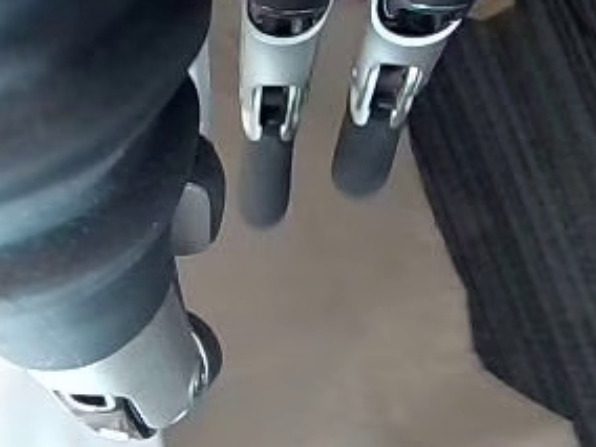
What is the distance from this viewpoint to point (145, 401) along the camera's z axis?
8.9 cm

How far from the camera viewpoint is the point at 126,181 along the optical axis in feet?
0.212

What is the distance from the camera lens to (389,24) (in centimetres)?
13.5

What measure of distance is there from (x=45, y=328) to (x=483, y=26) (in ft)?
2.180

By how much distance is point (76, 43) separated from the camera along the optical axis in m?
0.052

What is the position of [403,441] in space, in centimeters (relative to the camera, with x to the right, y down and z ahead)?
(6.4, 13.6, 40.5)

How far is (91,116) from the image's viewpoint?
0.180ft

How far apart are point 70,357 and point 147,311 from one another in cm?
1.1

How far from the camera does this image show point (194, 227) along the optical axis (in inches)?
4.20

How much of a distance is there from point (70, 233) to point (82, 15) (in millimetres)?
22

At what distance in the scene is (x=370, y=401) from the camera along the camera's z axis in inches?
16.02

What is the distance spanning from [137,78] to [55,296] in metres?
0.024

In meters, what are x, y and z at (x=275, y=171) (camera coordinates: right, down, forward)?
(-0.006, -0.014, 0.170)

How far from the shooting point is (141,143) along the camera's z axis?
0.213ft

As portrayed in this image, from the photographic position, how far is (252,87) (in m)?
0.148

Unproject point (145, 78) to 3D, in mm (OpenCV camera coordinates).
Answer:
(-14, -14, 59)
